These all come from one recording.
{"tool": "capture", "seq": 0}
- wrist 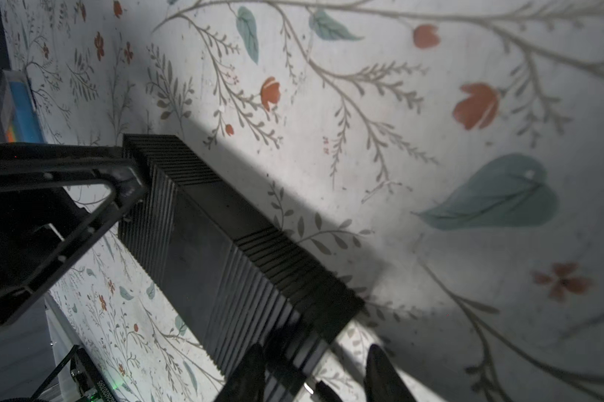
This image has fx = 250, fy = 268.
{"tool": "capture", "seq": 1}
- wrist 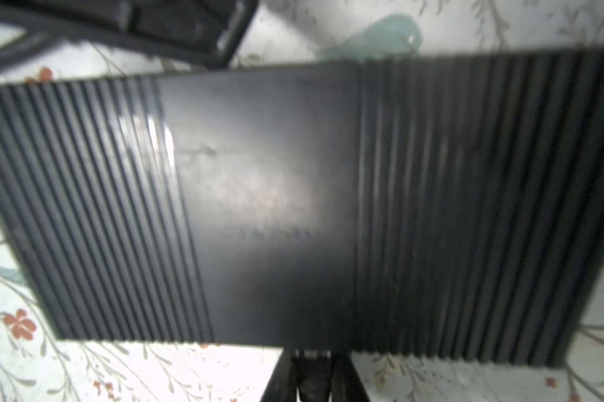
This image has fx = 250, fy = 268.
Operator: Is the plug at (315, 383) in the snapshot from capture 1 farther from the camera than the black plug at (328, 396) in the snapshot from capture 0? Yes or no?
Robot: no
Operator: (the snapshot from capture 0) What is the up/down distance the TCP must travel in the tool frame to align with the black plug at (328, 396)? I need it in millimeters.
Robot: down 35 mm
